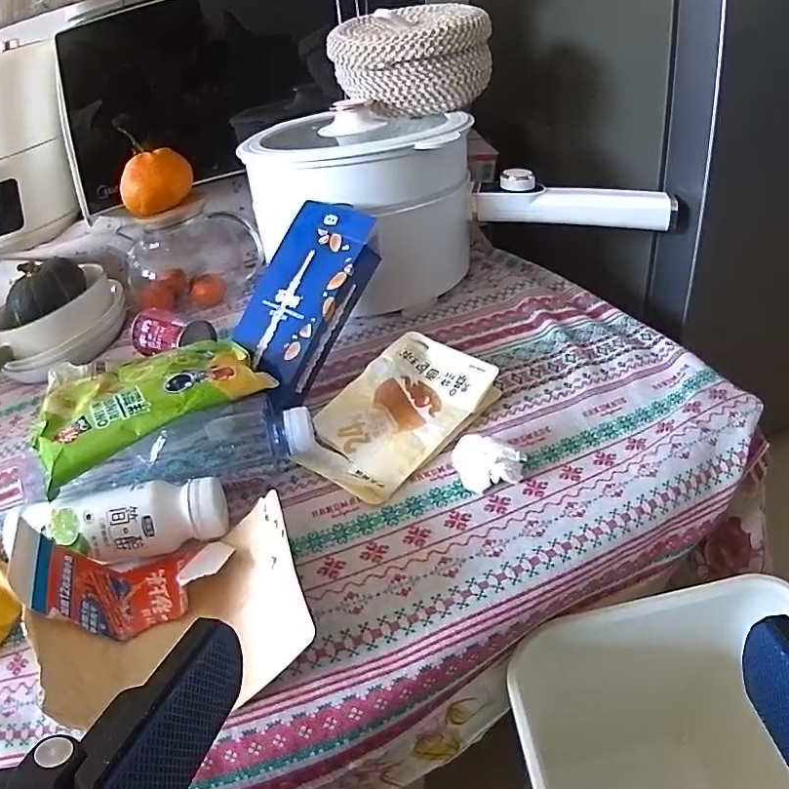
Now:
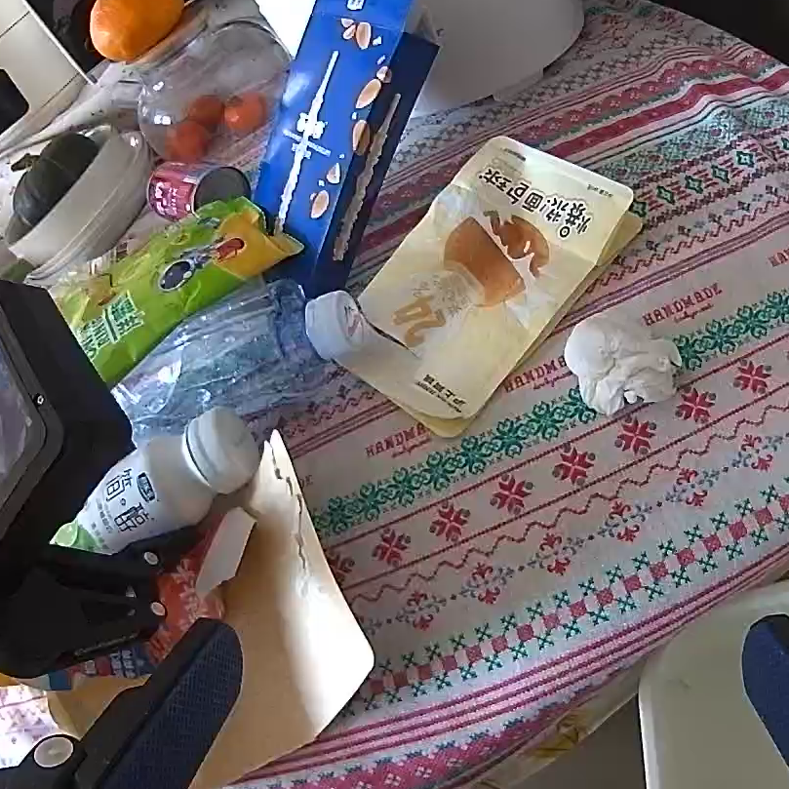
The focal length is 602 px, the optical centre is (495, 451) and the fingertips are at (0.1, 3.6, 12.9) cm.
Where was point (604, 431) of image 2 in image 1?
[476, 502]
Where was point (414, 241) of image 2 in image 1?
[352, 389]
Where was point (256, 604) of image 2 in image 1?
[218, 597]
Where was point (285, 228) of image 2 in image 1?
[261, 367]
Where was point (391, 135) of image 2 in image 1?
[345, 313]
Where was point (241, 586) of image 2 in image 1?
[207, 585]
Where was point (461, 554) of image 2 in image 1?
[383, 569]
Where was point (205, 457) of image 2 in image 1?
[198, 509]
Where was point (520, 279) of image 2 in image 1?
[422, 418]
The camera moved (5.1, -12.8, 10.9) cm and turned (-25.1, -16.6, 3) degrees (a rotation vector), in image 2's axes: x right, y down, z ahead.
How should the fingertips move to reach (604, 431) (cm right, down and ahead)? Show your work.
Match in image 1: (476, 502)
Lens distortion: small
With the camera's turn undone = (476, 502) rotated by (25.1, 16.6, -3) degrees = (657, 220)
Shift in y = 220 - 431 = -211 px
Pixels from centre = 220 - 451 = -231 px
Depth = (focal length * move down - pixels from centre * move ahead) / shift = (602 * (-12.8) - (-231) * 10.9) / (-211) = (-7705.6 - (-2517.9)) / (-211) = -5187.7 / (-211) = 24.6 cm
Right of the camera = (x - centre x) * depth / focal length = (604 - 495) * 24.6 / 602 = 4.5 cm
Down from the camera = (y - centre y) * depth / focal length = (431 - 451) * 24.6 / 602 = -0.8 cm
Offset = (right, down, depth) - fingertips = (4.5, -0.8, 24.6) - (0.1, 3.6, 12.9) = (4.4, -4.4, 11.7) cm
Would closing now pinch that exact spot? no
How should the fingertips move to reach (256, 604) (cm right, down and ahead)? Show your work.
Match in image 1: (218, 597)
Lens distortion: noticeable, but triangulation still works here
With the camera's turn undone = (218, 597) rotated by (25.1, 16.6, -3) degrees = (414, 335)
Shift in y = 335 - 604 = -269 px
Pixels from centre = 335 - 451 = -116 px
Depth = (focal length * move down - pixels from centre * move ahead) / shift = (602 * (-12.8) - (-116) * 10.9) / (-269) = (-7705.6 - (-1264.4)) / (-269) = -6441.2 / (-269) = 23.9 cm
Right of the camera ≈ -10.3 cm
Down from the camera ≈ 6.6 cm
Offset = (right, down, depth) - fingertips = (-10.3, 6.6, 23.9) - (0.1, 3.6, 12.9) = (-10.4, 3.0, 11.0) cm
Would closing now pinch that exact spot? no
